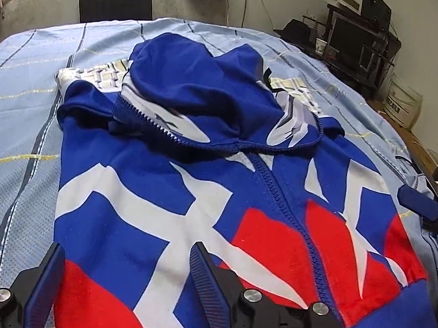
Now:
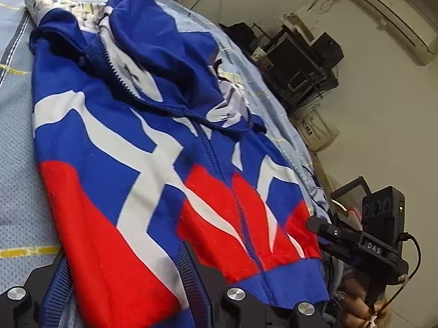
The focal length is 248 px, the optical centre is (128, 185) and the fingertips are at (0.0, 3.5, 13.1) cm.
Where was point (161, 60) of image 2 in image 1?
[191, 97]
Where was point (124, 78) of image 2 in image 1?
[166, 128]
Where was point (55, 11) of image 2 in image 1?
[74, 85]
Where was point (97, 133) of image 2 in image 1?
[125, 205]
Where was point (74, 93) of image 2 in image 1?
[102, 166]
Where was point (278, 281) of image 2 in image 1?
out of view
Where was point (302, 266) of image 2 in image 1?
[405, 299]
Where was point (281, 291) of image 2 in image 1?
out of view
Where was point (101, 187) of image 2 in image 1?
[122, 268]
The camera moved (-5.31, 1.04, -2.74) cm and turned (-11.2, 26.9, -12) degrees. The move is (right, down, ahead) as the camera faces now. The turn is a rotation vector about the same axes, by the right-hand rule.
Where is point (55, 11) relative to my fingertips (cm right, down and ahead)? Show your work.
Same point in image 1: (74, 85)
Lens distortion: too large to triangulate
Depth by eye ~ 19.7 cm
Right of the camera ~ -7.3 cm
Down from the camera ~ -17.5 cm
From the fingertips = (right, down, depth) - fingertips = (-7.3, -17.5, 19.7) - (0.0, 3.5, 13.1) = (-7.3, -21.0, 6.6) cm
Is that point where the fingertips would close? no
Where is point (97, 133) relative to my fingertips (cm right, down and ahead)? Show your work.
Same point in image 1: (125, 205)
Lens distortion: small
Without the rotation = (125, 205) rotated by (11.2, -26.9, 12) degrees = (-1, 140)
Shift in x = -1 - 97 = -98 px
Pixels from centre = -1 - 128 = -129 px
Depth = (focal length * move right - pixels from centre * move ahead) / shift = (248 * (-5.31) - (-129) * (-2.74)) / (-98) = (-1316.88 - 353.46) / (-98) = -1670.34 / (-98) = 17.0 cm
Right of the camera = (x - centre x) * depth / focal length = (97 - 128) * 17.0 / 248 = -2.1 cm
Down from the camera = (y - centre y) * depth / focal length = (133 - 185) * 17.0 / 248 = -3.6 cm
From the fingertips = (right, down, depth) - fingertips = (-2.1, -3.6, 17.0) - (0.0, 3.5, 13.1) = (-2.1, -7.1, 3.9) cm
Is that point where the fingertips would close? no
